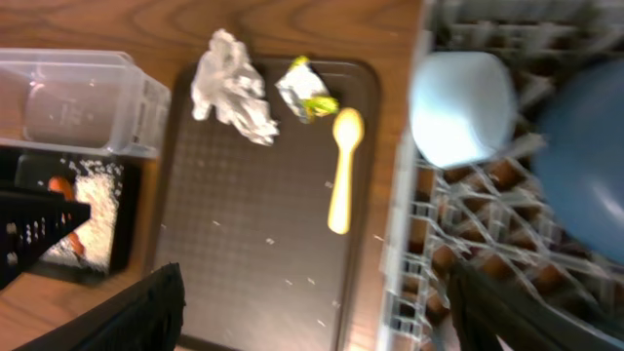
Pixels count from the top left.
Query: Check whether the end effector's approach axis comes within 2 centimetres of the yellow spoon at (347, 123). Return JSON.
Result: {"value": false}
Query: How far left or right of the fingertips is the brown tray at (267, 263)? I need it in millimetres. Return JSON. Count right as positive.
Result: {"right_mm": -56}
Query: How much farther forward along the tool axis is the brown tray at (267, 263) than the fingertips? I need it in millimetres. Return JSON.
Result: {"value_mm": 260}
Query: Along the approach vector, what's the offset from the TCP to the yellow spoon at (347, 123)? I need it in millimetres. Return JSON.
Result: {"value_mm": 325}
